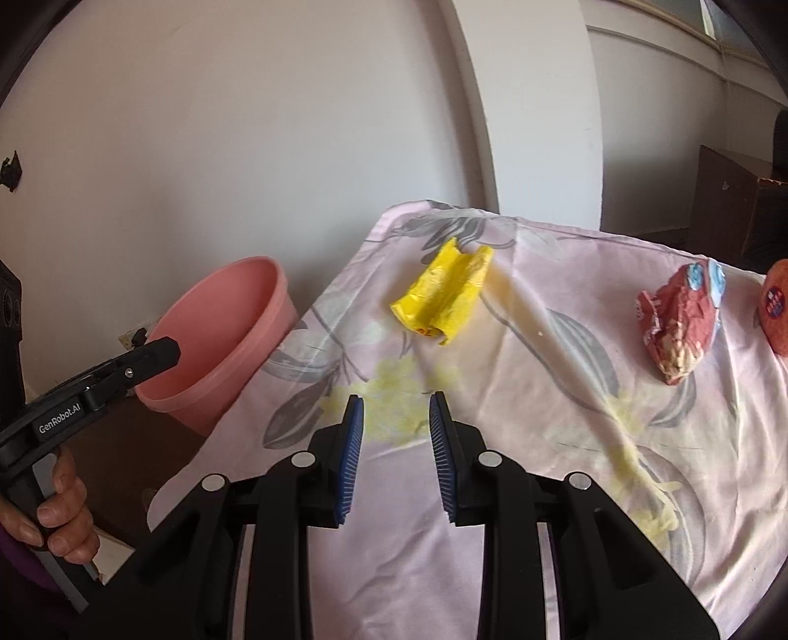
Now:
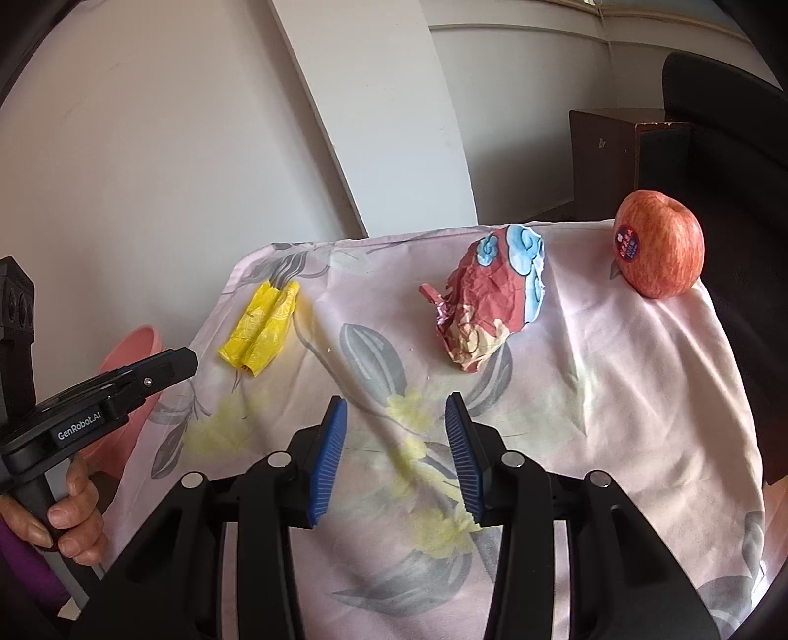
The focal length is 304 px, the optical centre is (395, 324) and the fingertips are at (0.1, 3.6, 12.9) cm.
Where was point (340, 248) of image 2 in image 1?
[525, 225]
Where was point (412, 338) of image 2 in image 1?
[617, 340]
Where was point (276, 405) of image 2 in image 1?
[473, 385]
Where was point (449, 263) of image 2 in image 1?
[638, 273]
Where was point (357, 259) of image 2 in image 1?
[547, 243]
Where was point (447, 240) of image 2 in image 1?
[634, 250]
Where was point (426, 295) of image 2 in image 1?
[644, 302]
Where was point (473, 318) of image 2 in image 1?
[684, 337]
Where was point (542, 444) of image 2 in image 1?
[713, 459]
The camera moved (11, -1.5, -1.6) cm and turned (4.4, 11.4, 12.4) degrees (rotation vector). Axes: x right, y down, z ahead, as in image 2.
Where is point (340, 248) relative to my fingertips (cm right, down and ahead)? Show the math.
In image 1: (525, 225)
Lens distortion: too large to triangulate
Estimated depth: about 31.9 cm
Right of the camera: about -6.0 cm
Down from the camera: about -8.3 cm
From the fingertips = (right, down, depth) - fingertips = (-6.0, -8.3, 31.9) - (0.1, 3.6, 12.9) = (-6.1, -11.9, 19.0) cm
Between the fingers? no
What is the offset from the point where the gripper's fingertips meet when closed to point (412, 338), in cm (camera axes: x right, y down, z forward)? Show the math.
In image 1: (617, 340)
Lens distortion: too large to triangulate
Estimated depth: about 22.0 cm
Right of the camera = (x - centre x) * depth / focal length = (412 - 395) * 22.0 / 304 = 1.2 cm
Down from the camera = (y - centre y) * depth / focal length = (338 - 324) * 22.0 / 304 = 1.0 cm
From the fingertips = (right, down, depth) - fingertips = (1.2, 1.0, 22.0) - (0.1, 3.6, 12.9) = (1.1, -2.6, 9.1) cm
Between the fingers? no
